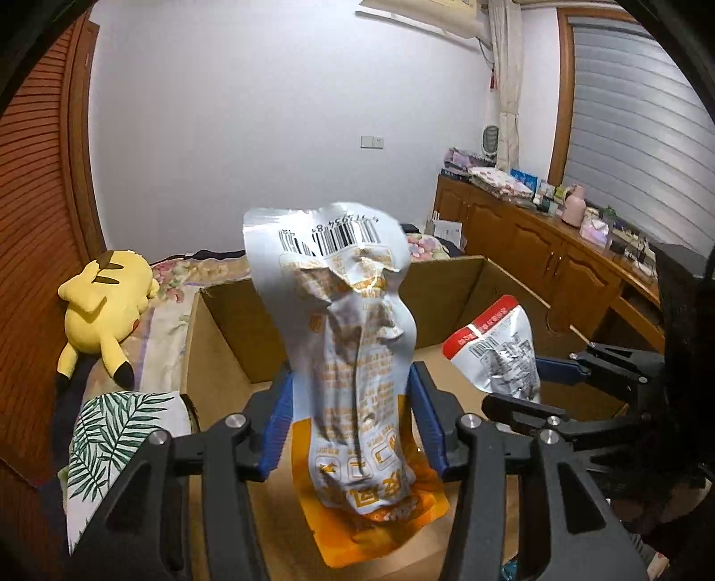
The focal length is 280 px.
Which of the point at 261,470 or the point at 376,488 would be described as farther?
the point at 376,488

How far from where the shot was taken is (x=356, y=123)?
1571 millimetres

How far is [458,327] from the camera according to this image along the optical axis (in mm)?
340

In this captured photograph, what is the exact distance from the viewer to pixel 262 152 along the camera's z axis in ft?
4.863

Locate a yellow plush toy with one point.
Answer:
[103, 309]

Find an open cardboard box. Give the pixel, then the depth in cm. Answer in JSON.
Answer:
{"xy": [224, 322], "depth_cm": 22.3}

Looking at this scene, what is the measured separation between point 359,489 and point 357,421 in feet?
0.097

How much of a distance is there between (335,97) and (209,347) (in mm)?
1805

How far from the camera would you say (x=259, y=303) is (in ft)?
0.745

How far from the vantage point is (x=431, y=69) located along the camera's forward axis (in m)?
1.442

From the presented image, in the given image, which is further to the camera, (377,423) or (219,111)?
(219,111)

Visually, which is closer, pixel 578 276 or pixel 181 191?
pixel 578 276

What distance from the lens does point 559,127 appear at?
1171 millimetres

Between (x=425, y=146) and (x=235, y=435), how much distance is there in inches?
85.78

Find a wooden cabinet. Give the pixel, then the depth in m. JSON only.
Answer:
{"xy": [536, 250], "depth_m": 1.263}

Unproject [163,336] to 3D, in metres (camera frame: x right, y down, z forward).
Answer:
(-0.542, 0.112, 0.630)

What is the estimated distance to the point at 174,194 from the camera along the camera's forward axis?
139.4cm

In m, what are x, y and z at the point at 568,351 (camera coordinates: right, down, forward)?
(0.201, 0.052, 0.198)

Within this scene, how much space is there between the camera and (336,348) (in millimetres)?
99

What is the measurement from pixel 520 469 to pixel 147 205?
2021 mm
